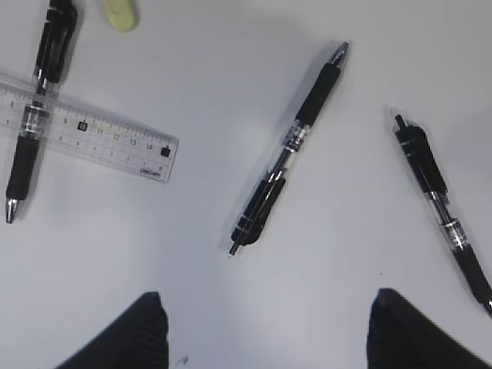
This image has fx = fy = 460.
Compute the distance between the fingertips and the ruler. 207 mm
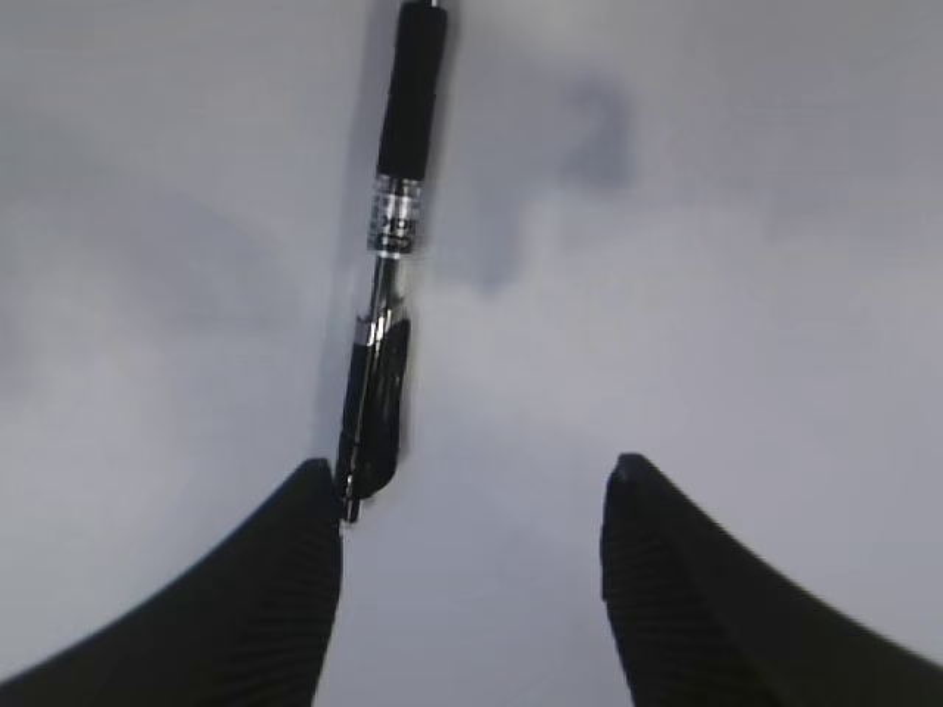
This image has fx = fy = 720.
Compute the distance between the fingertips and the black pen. 74 mm
